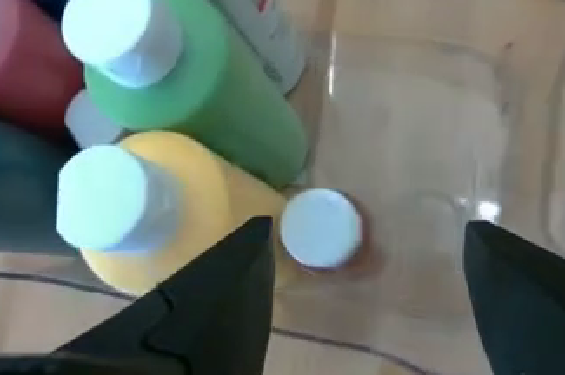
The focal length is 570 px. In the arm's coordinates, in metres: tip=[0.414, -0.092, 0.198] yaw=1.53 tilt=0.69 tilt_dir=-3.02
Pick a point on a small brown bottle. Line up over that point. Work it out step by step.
Small brown bottle: at (319, 230)
Where the gripper would land: (388, 300)
Offset right in the image: about -0.022 m
Offset up in the image: about 0.017 m
Image right, in the arm's axes = (cos(yaw), sin(yaw)) = (cos(1.53), sin(1.53)) = (0.041, 0.999)
Image up, in the arm's axes = (-sin(yaw), cos(yaw)) = (-0.999, 0.041)
Move = offset right * image right + offset up * image up = -0.022 * (0.041, 0.999) + 0.017 * (-0.999, 0.041) = (-0.018, -0.021) m
New position = tip + move = (0.414, -0.092) + (-0.018, -0.021) = (0.396, -0.113) m
Length of the move = sqrt((-0.018)^2 + (-0.021)^2) = 0.028 m
Lined up before moving (within 0.02 m)? 0.028 >= 0.02, so no
